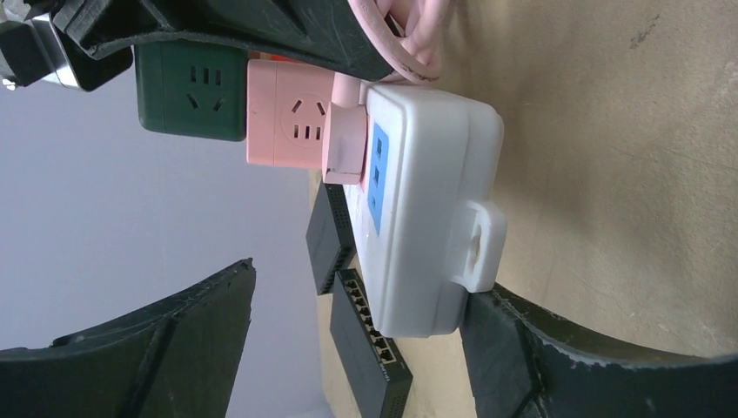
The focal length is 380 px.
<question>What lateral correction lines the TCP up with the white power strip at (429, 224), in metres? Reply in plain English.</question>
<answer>The sideways correction needed to align the end effector with the white power strip at (429, 224) is 0.023 m right.</answer>
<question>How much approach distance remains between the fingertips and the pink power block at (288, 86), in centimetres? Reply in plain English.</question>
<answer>In the pointing direction, the distance still to close between the jaws and the pink power block at (288, 86) is 9.6 cm.</answer>
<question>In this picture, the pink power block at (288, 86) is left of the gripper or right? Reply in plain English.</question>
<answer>In the photo, the pink power block at (288, 86) is found to the left of the gripper.</answer>
